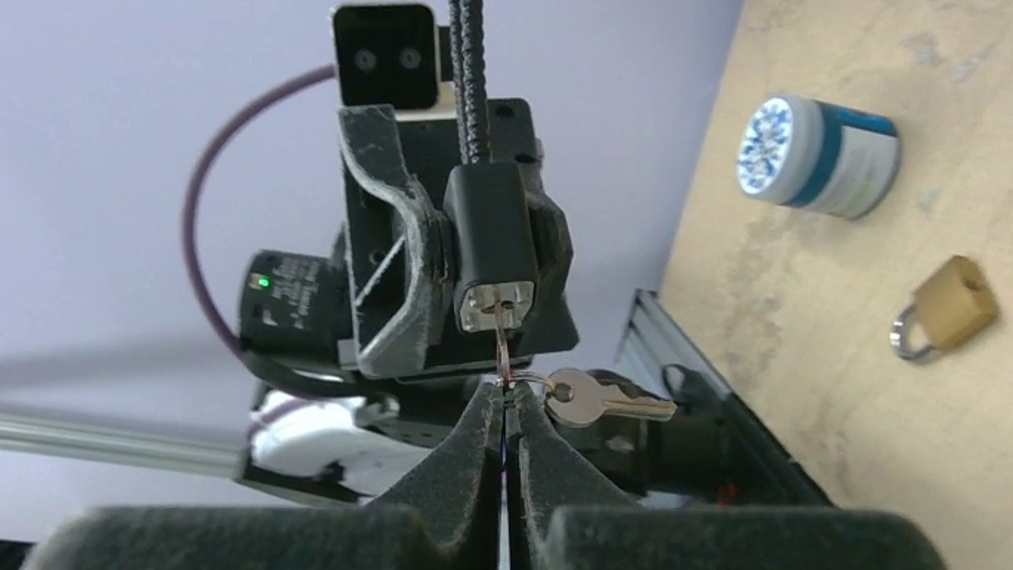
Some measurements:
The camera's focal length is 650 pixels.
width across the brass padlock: 3 centimetres
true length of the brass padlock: 6 centimetres
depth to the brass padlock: 31 centimetres
